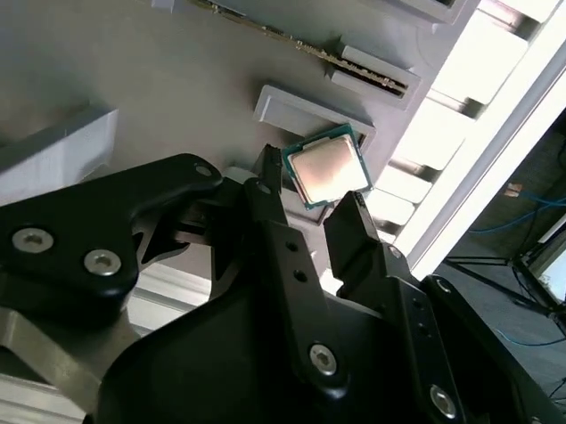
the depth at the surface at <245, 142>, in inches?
From the lens, the surface at <245, 142> is about 7 inches away.

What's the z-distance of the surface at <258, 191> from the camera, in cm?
The camera is separated from the surface at <258, 191> by 11 centimeters.

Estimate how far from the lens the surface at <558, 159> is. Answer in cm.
Relative to the camera, the surface at <558, 159> sits at a depth of 106 centimeters.

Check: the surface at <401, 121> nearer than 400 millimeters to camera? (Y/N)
Y.

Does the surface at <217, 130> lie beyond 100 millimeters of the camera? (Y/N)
Y.

